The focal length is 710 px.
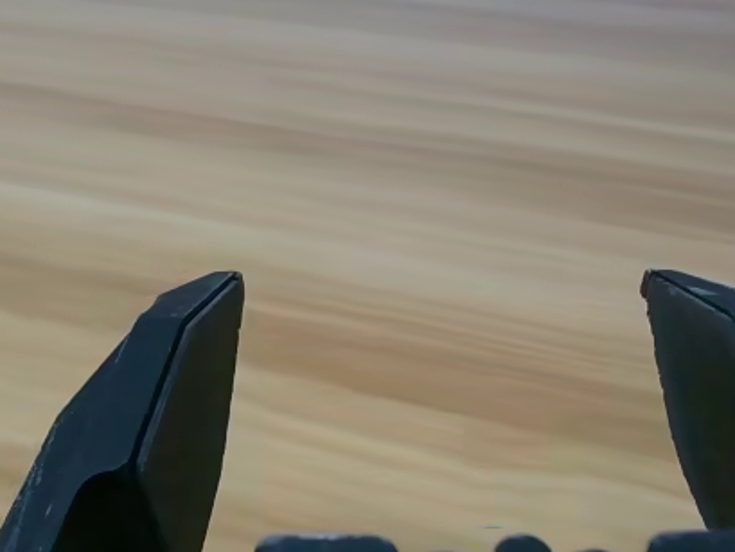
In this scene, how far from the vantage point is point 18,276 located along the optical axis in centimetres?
29.7

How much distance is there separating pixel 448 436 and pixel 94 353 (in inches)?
5.16

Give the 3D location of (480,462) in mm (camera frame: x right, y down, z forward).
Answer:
(35, 58, 218)

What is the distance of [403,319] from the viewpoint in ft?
0.919

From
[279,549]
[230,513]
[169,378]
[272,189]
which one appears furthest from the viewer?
[272,189]

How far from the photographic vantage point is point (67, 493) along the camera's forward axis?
0.253 ft

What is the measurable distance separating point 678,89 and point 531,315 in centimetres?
33.2

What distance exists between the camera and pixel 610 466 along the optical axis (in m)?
0.218

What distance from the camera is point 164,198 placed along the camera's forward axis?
36.1 centimetres

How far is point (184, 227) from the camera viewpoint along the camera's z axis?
0.336 meters

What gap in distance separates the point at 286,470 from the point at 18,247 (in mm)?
182

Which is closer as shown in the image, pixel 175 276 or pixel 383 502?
pixel 383 502

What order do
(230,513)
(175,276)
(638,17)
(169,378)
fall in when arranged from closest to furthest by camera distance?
(169,378), (230,513), (175,276), (638,17)

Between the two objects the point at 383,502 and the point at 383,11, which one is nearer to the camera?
the point at 383,502

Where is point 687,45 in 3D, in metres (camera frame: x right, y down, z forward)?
(0.279, -0.201, 0.611)

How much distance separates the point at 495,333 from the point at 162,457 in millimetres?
200

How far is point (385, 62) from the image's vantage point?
56.5cm

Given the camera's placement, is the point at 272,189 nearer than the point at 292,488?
No

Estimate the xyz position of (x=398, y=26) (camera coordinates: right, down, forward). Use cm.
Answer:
(2.8, -22.8, 64.3)

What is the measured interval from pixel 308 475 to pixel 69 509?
0.142m

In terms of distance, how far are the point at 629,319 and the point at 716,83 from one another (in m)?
0.338

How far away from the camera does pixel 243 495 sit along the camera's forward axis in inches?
8.08

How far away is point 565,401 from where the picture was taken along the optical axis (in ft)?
0.794
